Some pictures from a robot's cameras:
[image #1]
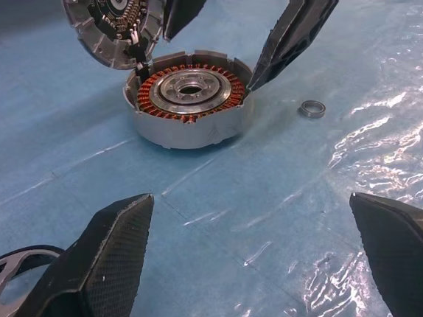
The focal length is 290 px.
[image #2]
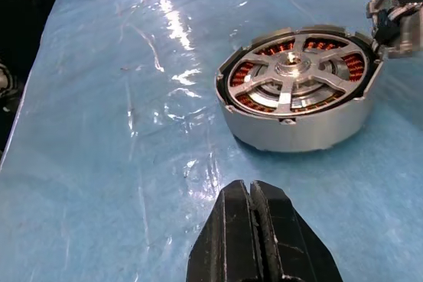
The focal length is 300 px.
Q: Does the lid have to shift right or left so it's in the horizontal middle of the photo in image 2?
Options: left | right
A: left
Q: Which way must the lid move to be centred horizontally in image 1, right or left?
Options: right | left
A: left
